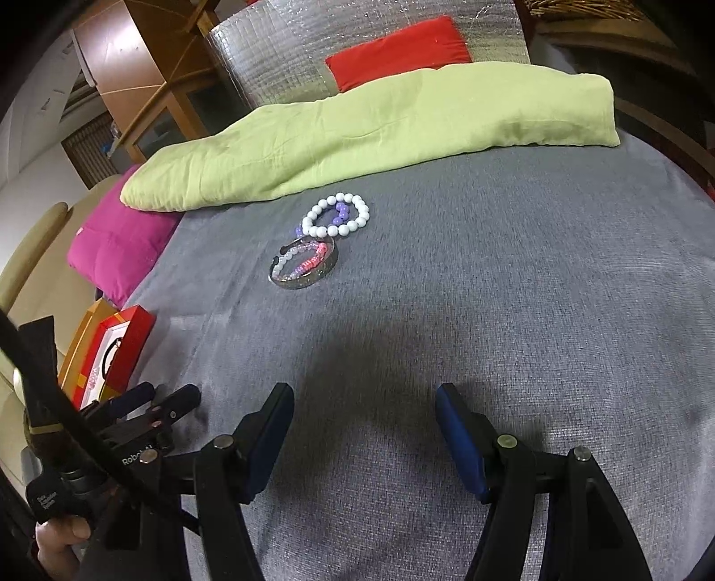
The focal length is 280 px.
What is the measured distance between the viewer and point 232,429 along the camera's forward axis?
0.500 ft

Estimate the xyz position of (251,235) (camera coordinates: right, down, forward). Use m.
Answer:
(-0.142, -0.101, 0.319)

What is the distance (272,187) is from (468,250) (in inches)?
12.18

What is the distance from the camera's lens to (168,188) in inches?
14.41

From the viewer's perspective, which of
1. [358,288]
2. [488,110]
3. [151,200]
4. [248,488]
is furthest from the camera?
[151,200]

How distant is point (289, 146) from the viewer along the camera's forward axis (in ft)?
1.028

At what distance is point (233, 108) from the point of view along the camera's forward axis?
0.727m

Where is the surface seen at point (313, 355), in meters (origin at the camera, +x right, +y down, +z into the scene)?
(-0.031, 0.025, 0.167)

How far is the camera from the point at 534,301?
0.134 meters

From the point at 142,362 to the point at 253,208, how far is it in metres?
0.278

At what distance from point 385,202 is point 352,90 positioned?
235 mm

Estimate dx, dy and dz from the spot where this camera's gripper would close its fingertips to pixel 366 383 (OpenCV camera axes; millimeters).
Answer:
(1, 0, 13)

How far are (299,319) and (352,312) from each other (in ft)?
0.135

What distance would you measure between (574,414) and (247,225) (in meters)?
0.401

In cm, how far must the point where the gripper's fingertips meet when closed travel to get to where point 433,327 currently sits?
5.2

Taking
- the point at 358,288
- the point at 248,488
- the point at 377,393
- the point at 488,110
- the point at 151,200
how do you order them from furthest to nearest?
the point at 151,200
the point at 488,110
the point at 358,288
the point at 377,393
the point at 248,488

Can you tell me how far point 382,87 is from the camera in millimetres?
293

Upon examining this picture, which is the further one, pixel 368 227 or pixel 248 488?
pixel 368 227

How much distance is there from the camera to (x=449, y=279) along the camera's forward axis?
0.542 feet

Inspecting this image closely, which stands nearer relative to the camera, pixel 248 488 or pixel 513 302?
pixel 248 488

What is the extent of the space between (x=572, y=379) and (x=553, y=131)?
0.303 metres

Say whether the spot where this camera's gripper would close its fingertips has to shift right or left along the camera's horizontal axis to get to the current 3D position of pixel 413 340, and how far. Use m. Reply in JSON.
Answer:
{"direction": "right", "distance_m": 0.027}

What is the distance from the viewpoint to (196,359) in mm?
212

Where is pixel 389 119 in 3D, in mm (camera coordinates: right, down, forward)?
(35, -254, 291)

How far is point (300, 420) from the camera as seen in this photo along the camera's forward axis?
0.464 ft

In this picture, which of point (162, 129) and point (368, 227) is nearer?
point (368, 227)

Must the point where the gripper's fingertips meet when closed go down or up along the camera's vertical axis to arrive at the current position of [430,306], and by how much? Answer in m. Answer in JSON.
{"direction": "up", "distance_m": 0.042}
